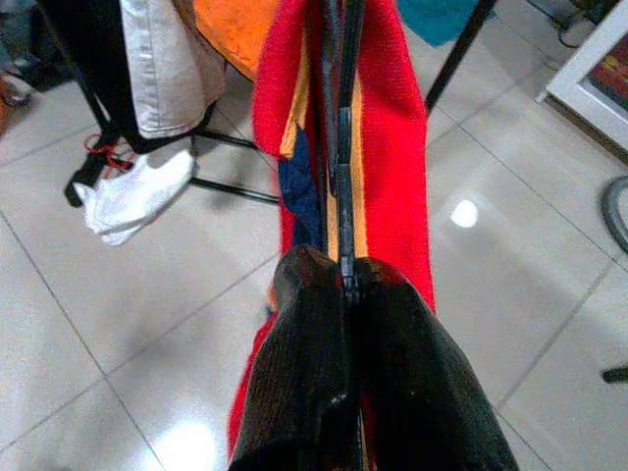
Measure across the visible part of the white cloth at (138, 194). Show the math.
Physical size ≈ 24.5 cm
Edges: (85, 222), (194, 167)
Apparent size = √((194 − 85)² + (222 − 167)²) = 122 px
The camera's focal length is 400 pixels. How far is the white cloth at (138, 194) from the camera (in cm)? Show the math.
Depth = focal length × physical size ÷ apparent size = 400 × 24.5 ÷ 122 = 80.3 cm
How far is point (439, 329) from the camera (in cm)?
6.8
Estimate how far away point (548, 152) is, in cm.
105.4
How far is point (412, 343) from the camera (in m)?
0.063
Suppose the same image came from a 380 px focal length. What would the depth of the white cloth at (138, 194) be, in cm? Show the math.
Depth = focal length × physical size ÷ apparent size = 380 × 24.5 ÷ 122 = 76.3 cm
